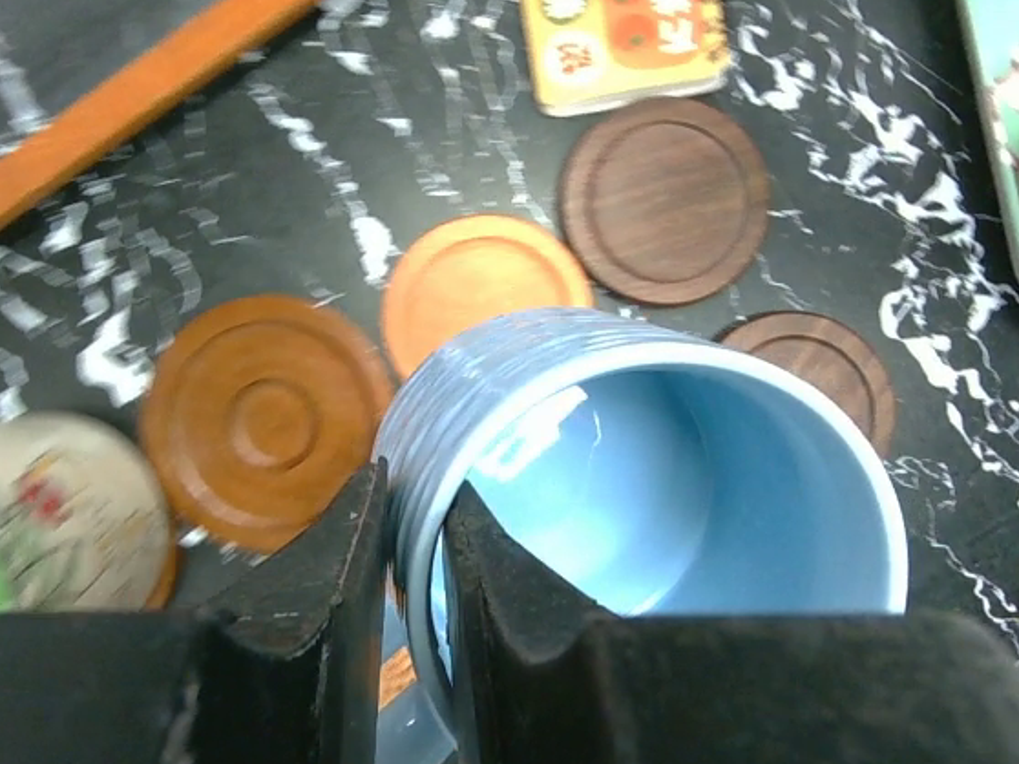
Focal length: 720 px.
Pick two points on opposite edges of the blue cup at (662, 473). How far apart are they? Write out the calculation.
Physical size ≈ 8.3 cm
Edge pixels: (396, 543), (854, 424)
Size in the image = √((854 − 396)² + (543 − 424)²) = 473 px
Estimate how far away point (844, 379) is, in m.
0.30
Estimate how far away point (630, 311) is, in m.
0.31
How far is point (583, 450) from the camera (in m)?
0.19
